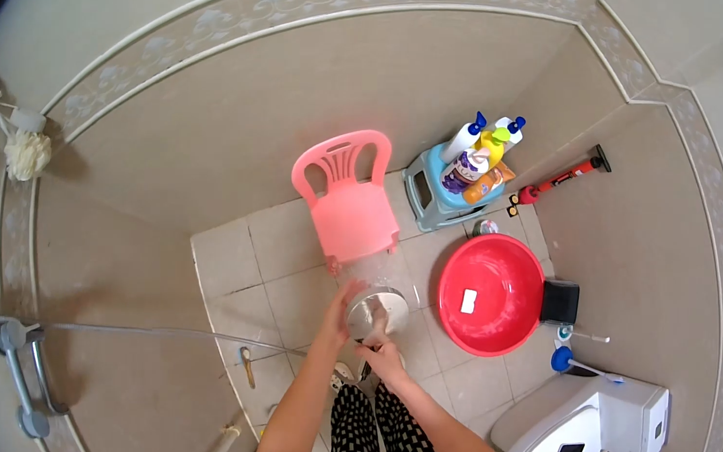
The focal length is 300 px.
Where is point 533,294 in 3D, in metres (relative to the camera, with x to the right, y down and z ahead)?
(0.812, 0.321, 1.226)

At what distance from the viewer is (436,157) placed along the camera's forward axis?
3.428ft

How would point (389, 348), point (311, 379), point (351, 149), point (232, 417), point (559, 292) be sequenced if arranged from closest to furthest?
1. point (311, 379)
2. point (389, 348)
3. point (351, 149)
4. point (232, 417)
5. point (559, 292)

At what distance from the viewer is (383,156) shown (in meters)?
0.908

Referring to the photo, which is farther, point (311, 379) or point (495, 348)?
point (495, 348)

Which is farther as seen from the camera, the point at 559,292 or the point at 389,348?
the point at 559,292

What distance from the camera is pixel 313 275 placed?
1319 mm

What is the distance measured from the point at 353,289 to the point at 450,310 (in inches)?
32.88

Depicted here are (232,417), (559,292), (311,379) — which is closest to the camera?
(311,379)

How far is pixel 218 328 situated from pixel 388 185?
1036mm

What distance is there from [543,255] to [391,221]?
877mm

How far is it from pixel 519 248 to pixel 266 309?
1.148 m

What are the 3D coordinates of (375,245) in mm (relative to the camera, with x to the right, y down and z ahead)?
(48, 68, 1056)

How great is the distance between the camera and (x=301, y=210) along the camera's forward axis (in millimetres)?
1345

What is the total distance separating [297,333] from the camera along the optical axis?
1234 mm

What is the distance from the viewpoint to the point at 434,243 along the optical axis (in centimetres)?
136.3

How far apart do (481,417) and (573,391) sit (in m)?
0.468

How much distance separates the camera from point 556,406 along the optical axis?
94.9cm

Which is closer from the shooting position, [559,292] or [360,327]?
[360,327]

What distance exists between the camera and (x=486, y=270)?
1302 millimetres

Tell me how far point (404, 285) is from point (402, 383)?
2.780 feet

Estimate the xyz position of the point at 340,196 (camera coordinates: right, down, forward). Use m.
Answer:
(-0.073, -0.104, 1.052)

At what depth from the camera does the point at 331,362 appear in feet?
1.539
